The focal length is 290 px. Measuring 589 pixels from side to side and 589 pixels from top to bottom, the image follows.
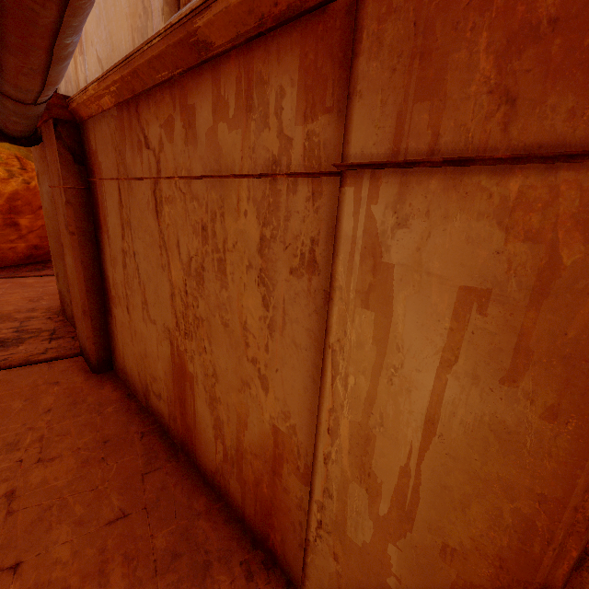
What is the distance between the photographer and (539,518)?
3.09ft

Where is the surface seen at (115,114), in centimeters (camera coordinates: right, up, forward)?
(-194, 195, 319)

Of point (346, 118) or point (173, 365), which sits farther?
point (173, 365)

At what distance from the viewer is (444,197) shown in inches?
37.9

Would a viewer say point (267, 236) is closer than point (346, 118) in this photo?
No

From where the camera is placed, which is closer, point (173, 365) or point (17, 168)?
point (173, 365)

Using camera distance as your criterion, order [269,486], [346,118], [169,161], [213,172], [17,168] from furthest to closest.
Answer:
1. [17,168]
2. [169,161]
3. [269,486]
4. [213,172]
5. [346,118]

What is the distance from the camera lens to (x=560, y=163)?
0.77m

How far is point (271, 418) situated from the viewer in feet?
7.29

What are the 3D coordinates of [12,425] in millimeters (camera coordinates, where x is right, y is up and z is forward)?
(-3697, -1719, 3859)

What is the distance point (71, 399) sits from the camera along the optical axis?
440 cm

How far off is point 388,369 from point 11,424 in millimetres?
5093

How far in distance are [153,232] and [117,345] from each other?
265 centimetres

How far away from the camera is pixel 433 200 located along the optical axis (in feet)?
3.23

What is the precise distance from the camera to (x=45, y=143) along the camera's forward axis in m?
4.49

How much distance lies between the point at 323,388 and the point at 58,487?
11.3ft

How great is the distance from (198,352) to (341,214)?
2165 millimetres

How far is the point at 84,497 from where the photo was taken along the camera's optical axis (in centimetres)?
301

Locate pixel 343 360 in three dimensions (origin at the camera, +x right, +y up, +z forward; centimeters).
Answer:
(23, -31, 137)

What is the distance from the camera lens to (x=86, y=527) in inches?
108

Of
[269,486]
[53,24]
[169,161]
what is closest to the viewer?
[53,24]

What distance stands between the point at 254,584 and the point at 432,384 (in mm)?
2561

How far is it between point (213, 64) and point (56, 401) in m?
4.91
